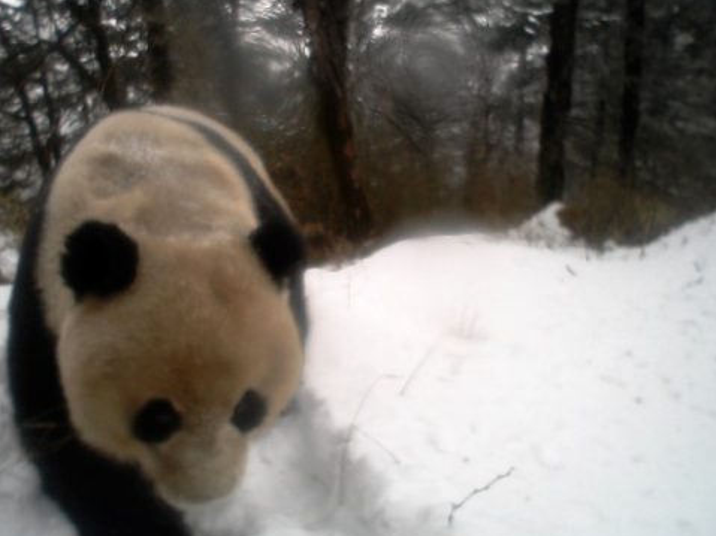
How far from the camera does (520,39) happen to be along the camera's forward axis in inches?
406

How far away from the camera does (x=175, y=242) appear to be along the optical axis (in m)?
1.49

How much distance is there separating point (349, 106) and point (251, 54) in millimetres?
1715

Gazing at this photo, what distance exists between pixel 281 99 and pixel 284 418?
5387mm

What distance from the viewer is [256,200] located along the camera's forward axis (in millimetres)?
2115

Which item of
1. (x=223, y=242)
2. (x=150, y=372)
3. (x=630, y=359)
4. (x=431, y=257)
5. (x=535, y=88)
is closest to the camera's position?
(x=150, y=372)

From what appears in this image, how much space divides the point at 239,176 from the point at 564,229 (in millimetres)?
4489

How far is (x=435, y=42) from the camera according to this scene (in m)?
8.37

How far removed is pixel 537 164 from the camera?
9.38m

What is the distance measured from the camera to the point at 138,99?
6554 millimetres

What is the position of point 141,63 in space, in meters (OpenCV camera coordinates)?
(-2.71, -2.55, 6.57)

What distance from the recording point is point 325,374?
2.49 metres

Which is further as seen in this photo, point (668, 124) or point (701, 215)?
point (668, 124)

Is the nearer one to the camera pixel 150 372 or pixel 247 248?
pixel 150 372

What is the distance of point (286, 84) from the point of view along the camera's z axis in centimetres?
689

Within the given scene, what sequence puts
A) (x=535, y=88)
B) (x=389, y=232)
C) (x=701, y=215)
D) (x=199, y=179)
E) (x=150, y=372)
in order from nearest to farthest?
(x=150, y=372)
(x=199, y=179)
(x=701, y=215)
(x=389, y=232)
(x=535, y=88)

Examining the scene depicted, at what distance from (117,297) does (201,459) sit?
0.47m

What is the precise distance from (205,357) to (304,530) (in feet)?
2.60

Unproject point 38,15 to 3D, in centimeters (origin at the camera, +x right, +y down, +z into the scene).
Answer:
(-449, -354, 723)

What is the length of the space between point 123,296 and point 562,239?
474 centimetres

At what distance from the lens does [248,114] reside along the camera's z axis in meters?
6.93

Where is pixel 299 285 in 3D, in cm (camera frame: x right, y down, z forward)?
(-25, 7, 227)

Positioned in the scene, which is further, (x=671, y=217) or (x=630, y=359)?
(x=671, y=217)
